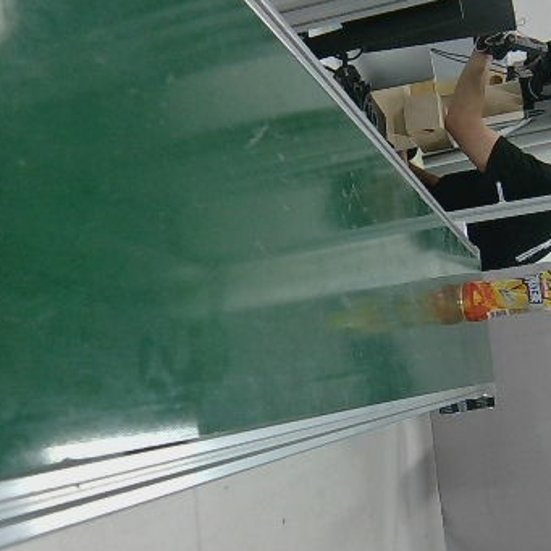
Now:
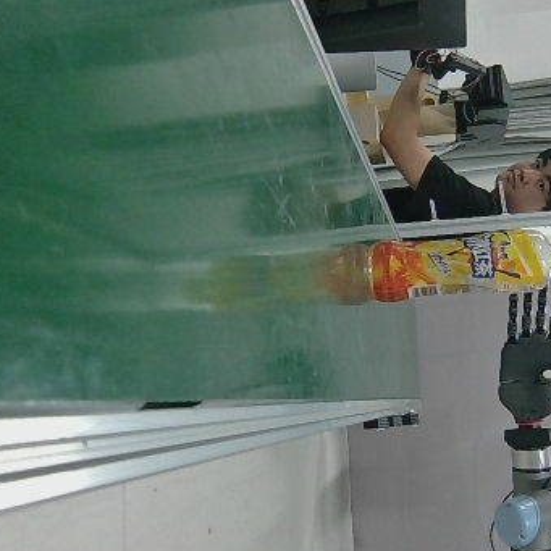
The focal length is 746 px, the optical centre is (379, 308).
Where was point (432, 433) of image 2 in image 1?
[512, 413]
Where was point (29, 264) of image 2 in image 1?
[7, 367]
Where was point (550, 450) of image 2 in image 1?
out of view
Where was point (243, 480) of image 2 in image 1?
[316, 472]
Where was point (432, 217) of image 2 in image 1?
[499, 199]
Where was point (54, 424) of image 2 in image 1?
[40, 479]
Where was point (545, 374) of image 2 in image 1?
out of view
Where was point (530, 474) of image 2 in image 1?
out of view
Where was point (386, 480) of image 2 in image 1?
[470, 461]
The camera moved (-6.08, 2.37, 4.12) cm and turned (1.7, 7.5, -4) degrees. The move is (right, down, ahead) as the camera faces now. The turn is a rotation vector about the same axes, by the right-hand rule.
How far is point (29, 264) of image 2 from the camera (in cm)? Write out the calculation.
Match in image 1: (7, 367)
Lens distortion: small
Without the rotation = (7, 367) rotated by (-1.7, -7.5, 4) degrees = (-130, 363)
Disparity in x = -130 − 29 = -159 px
Pixels from centre = -130 − 379 = -509 px
Depth = (focal length × move right − pixels from centre × move ahead) ÷ disparity = (746 × (-6.08) − (-509) × 4.12) ÷ (-159) = (-4535.68 − (-2097.08)) ÷ (-159) = -2438.6 ÷ (-159) = 15.3 cm
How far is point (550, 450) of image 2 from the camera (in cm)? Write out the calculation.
Match in image 1: out of view, so can't triangulate
Estimated depth ≈ 135.9 cm
